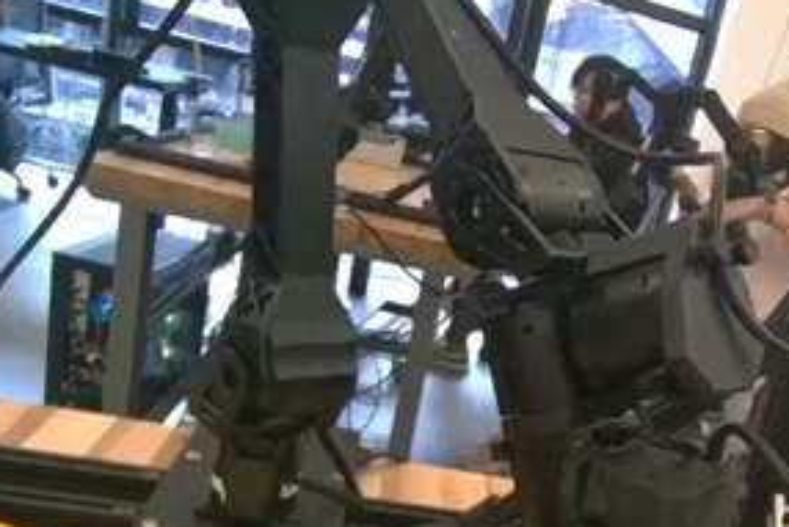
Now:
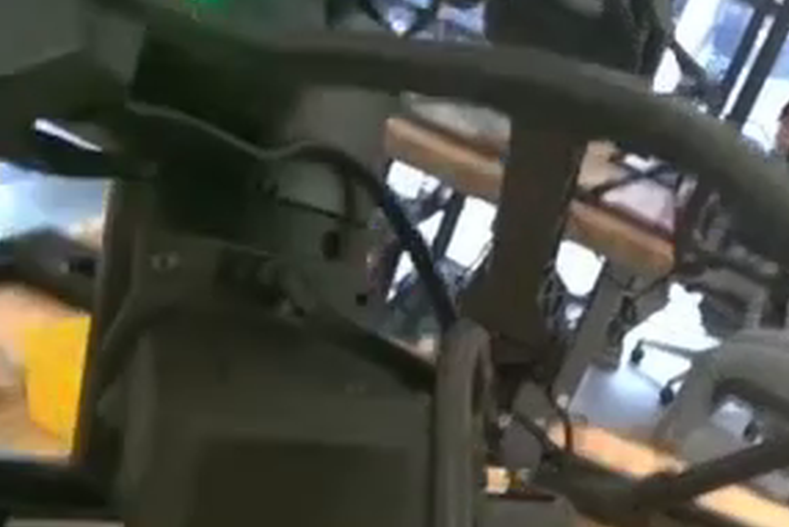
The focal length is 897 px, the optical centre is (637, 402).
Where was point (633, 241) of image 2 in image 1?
[439, 242]
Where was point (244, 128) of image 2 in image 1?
moved
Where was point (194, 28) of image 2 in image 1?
moved
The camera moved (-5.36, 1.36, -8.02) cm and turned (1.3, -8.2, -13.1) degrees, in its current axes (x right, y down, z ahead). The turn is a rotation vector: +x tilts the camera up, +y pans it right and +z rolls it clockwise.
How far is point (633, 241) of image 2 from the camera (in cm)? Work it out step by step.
In image 1: (439, 242)
Lens distortion: small
Without the rotation = (439, 242) rotated by (-1.3, 8.2, 13.1) degrees = (608, 240)
Parallax in x = 608 - 633 = -25 px
Pixels from centre = 608 - 637 = -29 px
Depth = (focal length · move right - pixels from centre · move ahead) / parallax = (897 · (-5.36) - (-29) · (-8.02)) / (-25) = (-4807.92 - 232.58) / (-25) = -5040.5 / (-25) = 201.6 cm
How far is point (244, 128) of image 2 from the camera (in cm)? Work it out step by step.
In image 1: it moved, so can't triangulate
Depth by eye ≈ 17.4 cm
